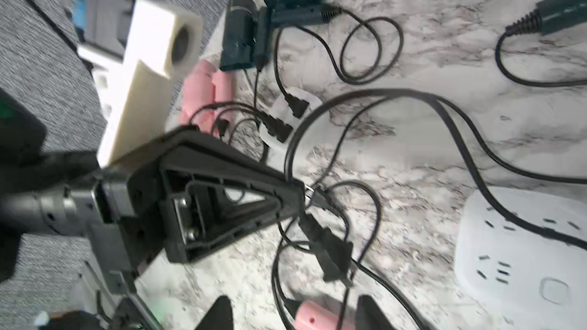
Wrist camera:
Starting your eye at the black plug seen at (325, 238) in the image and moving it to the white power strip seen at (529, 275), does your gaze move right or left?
Right
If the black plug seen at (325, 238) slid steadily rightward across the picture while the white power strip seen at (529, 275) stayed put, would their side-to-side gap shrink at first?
Yes
